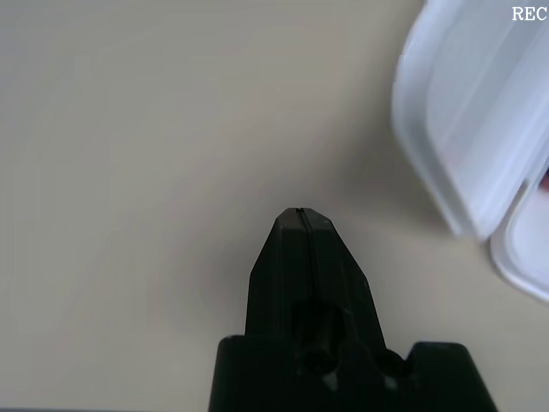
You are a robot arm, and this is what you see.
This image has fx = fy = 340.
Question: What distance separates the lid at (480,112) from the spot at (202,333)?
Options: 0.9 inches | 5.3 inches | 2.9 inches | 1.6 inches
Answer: 5.3 inches

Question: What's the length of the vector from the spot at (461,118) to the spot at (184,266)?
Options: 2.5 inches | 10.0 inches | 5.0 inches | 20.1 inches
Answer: 5.0 inches

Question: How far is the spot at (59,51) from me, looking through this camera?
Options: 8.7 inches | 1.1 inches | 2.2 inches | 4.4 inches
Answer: 8.7 inches

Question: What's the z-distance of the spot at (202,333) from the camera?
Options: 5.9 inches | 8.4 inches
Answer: 5.9 inches

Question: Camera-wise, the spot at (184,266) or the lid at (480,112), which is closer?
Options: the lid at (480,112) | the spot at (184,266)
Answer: the lid at (480,112)

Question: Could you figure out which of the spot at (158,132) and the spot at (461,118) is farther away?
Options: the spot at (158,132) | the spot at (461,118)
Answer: the spot at (158,132)

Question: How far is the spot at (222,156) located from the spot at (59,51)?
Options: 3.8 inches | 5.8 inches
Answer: 5.8 inches

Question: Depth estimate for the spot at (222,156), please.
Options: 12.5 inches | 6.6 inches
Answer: 6.6 inches

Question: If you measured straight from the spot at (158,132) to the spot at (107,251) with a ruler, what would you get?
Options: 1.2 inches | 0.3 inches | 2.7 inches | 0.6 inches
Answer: 2.7 inches

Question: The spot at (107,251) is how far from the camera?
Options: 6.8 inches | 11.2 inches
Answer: 6.8 inches

